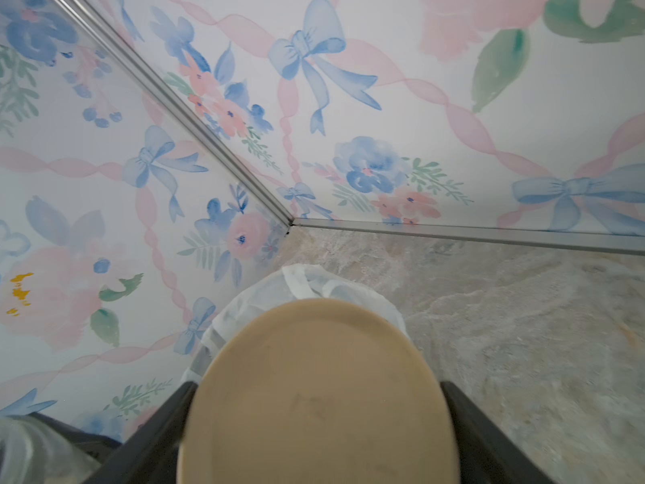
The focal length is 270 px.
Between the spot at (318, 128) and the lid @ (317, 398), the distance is 49.2 cm.
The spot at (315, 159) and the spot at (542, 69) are 39.5 cm apart.
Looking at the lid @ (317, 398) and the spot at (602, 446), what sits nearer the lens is the lid @ (317, 398).
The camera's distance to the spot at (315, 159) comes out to 59.0 cm.
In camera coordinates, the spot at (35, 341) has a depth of 51.1 cm.
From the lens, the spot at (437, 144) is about 41.3 cm away.
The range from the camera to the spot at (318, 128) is 50.8 cm.
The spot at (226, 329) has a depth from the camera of 30.6 cm.
